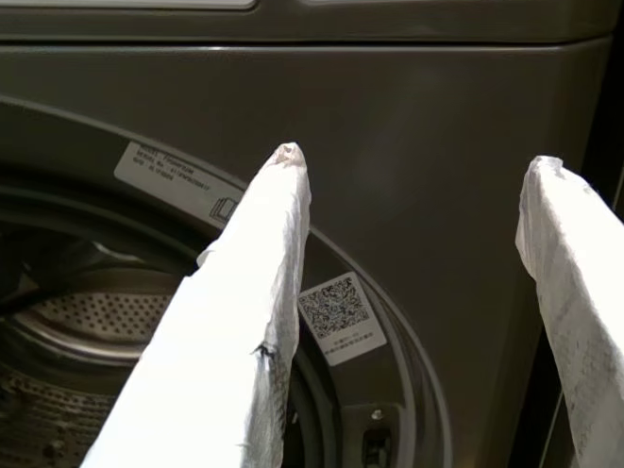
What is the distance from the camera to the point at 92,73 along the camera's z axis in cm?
22.2

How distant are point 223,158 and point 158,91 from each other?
35 millimetres

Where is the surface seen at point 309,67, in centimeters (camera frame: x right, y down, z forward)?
(-0.1, -6.2, 22.7)

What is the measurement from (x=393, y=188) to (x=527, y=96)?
0.068m

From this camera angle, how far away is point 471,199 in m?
0.270

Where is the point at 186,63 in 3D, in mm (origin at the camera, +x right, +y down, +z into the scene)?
(-45, -61, 221)

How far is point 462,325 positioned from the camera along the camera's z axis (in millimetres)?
309

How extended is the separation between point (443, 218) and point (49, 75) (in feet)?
0.548

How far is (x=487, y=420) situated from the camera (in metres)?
0.356

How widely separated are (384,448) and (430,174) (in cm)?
20.9

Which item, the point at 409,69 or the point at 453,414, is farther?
the point at 453,414

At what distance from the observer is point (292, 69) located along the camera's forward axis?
22.6 centimetres

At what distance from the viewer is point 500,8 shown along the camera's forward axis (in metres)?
0.226

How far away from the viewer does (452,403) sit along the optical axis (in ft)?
1.114

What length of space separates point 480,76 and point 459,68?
0.010 m

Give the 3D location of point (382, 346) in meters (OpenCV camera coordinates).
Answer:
(0.038, 0.060, 0.333)

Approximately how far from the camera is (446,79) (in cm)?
23.8

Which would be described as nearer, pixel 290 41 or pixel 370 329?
pixel 290 41

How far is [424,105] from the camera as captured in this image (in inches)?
9.53

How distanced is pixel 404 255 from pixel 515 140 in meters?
0.071

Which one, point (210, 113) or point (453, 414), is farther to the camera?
point (453, 414)
